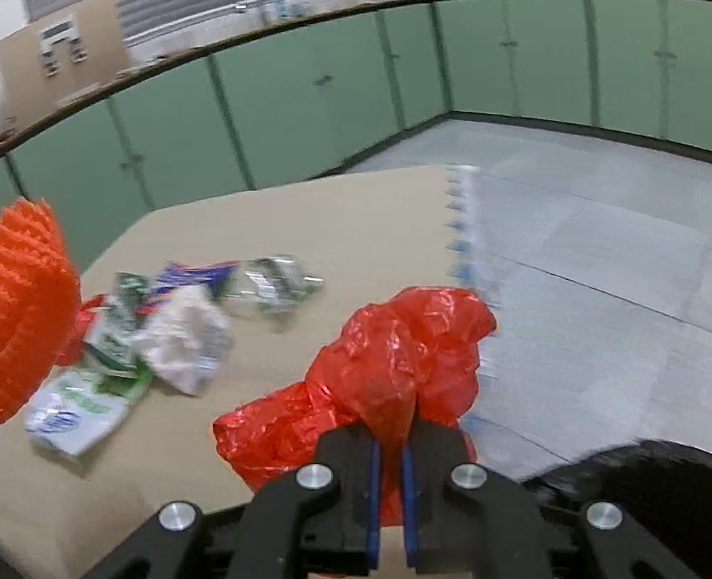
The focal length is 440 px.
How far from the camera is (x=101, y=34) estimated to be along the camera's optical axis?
4.401 ft

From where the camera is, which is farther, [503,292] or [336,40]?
[336,40]

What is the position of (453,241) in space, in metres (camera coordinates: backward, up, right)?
(-0.400, 0.045, 0.091)

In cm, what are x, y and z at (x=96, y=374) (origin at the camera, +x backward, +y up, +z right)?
(-35.7, -8.0, -24.8)

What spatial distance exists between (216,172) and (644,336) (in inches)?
64.08

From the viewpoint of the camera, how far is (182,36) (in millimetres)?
1442

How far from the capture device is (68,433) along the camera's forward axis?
0.925 feet

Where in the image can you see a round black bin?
(673,525)

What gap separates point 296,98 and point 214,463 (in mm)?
1828

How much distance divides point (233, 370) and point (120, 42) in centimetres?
177.4

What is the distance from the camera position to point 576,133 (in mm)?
1918

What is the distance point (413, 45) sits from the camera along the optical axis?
211.1 centimetres

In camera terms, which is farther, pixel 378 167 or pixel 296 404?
pixel 378 167

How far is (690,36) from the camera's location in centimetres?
117.3

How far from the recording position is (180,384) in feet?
1.05

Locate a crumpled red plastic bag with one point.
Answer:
(388, 368)

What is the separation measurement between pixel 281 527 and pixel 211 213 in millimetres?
613

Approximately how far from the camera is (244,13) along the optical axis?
1.83 m

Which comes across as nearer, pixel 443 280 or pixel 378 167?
pixel 443 280
